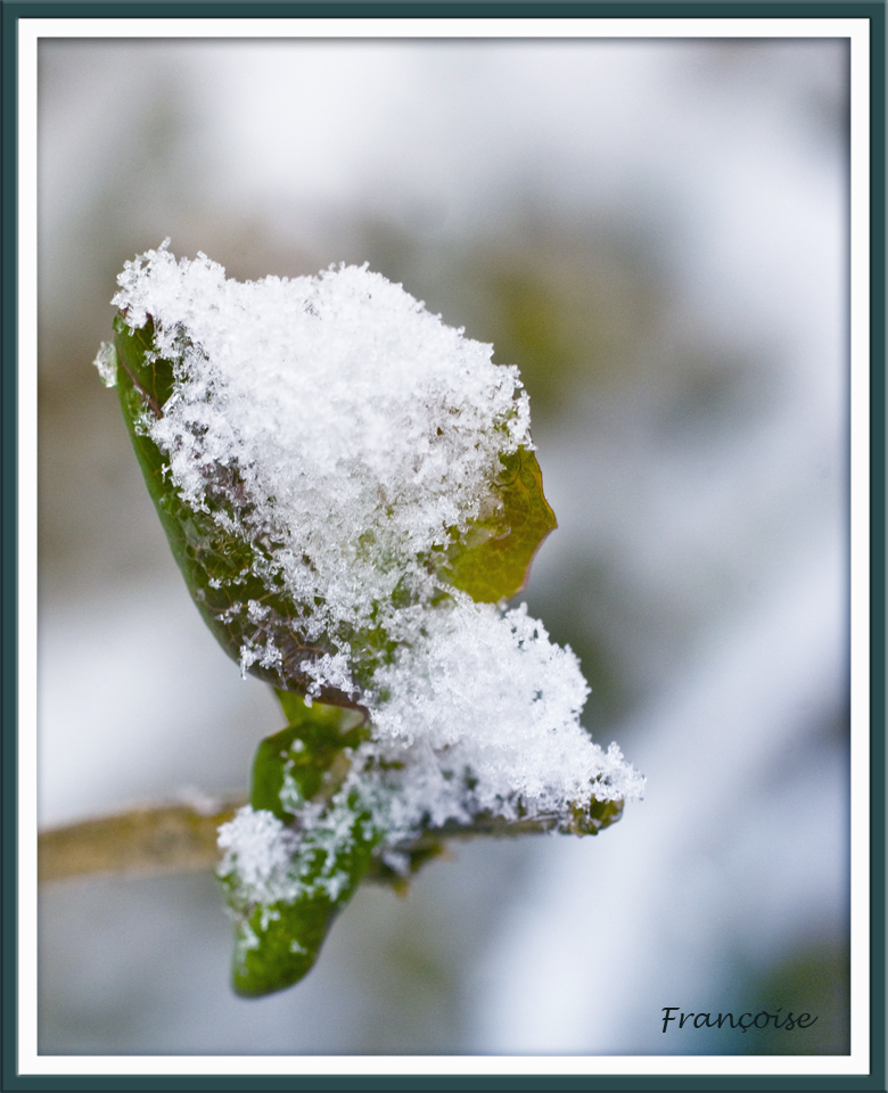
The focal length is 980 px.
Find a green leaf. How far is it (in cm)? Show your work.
Location: (206, 541)
Edges: (114, 322), (326, 701)
Span in the image = √((326 - 114)² + (701 - 322)²) = 434 px
True span ≈ 2.0 cm
Distance from the camera = focal length × true span / span in the image = 980 × 2.0 / 434 = 4.5 cm
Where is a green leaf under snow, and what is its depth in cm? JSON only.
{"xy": [503, 534], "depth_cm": 4.4}
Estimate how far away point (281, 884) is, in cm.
5.2
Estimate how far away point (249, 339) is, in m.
0.04
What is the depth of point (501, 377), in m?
0.04
